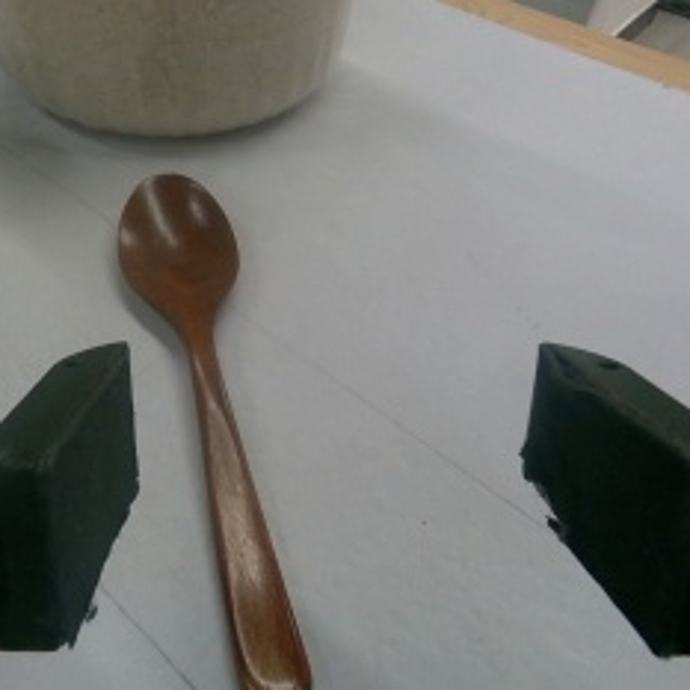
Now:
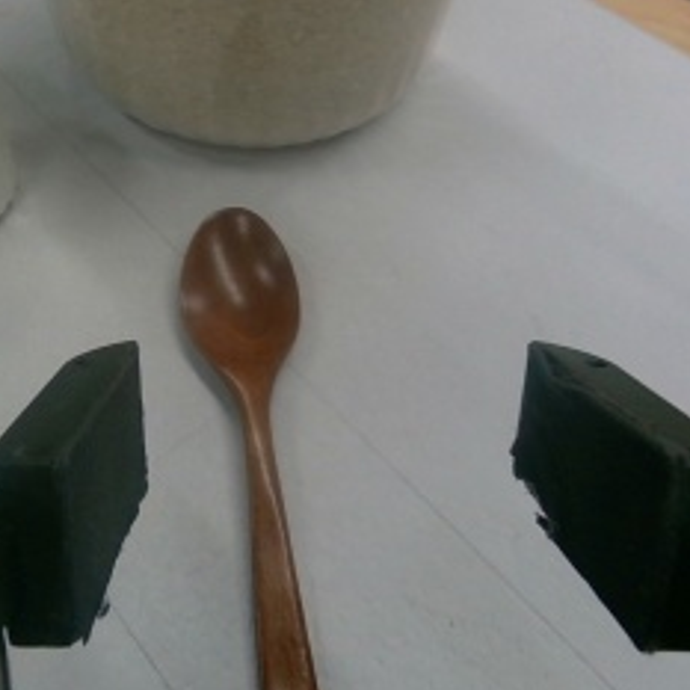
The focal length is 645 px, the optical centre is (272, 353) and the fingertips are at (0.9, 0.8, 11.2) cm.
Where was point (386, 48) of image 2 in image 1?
[294, 24]
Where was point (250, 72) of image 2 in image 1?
[170, 46]
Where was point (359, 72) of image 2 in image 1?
[274, 46]
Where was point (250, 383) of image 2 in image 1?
[191, 319]
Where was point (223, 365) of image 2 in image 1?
[164, 306]
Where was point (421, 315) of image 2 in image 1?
[361, 259]
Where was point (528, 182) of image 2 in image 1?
[449, 151]
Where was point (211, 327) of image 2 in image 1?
[150, 273]
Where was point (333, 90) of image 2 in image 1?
[251, 64]
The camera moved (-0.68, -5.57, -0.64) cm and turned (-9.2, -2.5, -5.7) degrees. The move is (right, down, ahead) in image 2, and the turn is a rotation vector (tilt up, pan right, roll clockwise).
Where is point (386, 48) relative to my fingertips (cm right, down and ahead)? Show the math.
Same point in image 1: (294, 24)
Lens distortion: small
Without the rotation = (294, 24) rotated by (9.2, 2.5, 5.7) degrees = (368, -115)
Shift in y = -115 - 48 = -163 px
Pixels from centre = -115 - 353 = -468 px
Depth = (focal length × move down - pixels from centre × move ahead) / shift = (645 × (-5.57) - (-468) × (-0.64)) / (-163) = (-3592.65 - 299.52) / (-163) = -3892.17 / (-163) = 23.9 cm
Right of the camera = (x - centre x) × depth / focal length = (386 - 272) × 23.9 / 645 = 4.2 cm
Down from the camera = (y - centre y) × depth / focal length = (48 - 353) × 23.9 / 645 = -11.3 cm
Offset = (right, down, depth) - fingertips = (4.2, -11.3, 23.9) - (0.9, 0.8, 11.2) = (3.3, -12.1, 12.7) cm
Between the fingers? no
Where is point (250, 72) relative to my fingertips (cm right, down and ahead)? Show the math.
Same point in image 1: (170, 46)
Lens distortion: small
Without the rotation = (170, 46) rotated by (9.2, 2.5, 5.7) degrees = (229, -99)
Shift in y = -99 - 72 = -171 px
Pixels from centre = -99 - 353 = -452 px
Depth = (focal length × move down - pixels from centre × move ahead) / shift = (645 × (-5.57) - (-452) × (-0.64)) / (-171) = (-3592.65 - 289.28) / (-171) = -3881.93 / (-171) = 22.7 cm
Right of the camera = (x - centre x) × depth / focal length = (250 - 272) × 22.7 / 645 = -0.8 cm
Down from the camera = (y - centre y) × depth / focal length = (72 - 353) × 22.7 / 645 = -9.9 cm
Offset = (right, down, depth) - fingertips = (-0.8, -9.9, 22.7) - (0.9, 0.8, 11.2) = (-1.7, -10.7, 11.5) cm
Between the fingers? no
